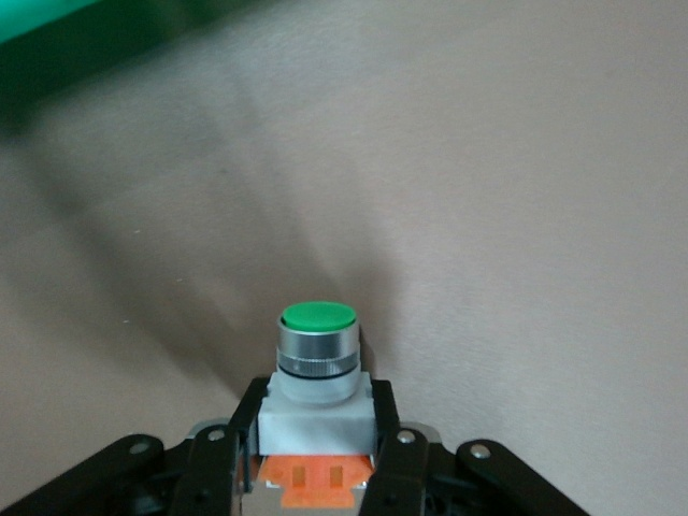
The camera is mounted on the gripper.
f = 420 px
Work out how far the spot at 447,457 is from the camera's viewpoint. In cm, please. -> 11.6 centimetres
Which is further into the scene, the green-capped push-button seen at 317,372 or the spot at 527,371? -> The spot at 527,371
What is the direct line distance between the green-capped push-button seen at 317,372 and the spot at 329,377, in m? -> 0.004 metres
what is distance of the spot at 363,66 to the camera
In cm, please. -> 13.7 centimetres
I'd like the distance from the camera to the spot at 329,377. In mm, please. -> 127 millimetres
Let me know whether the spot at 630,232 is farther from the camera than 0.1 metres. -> Yes
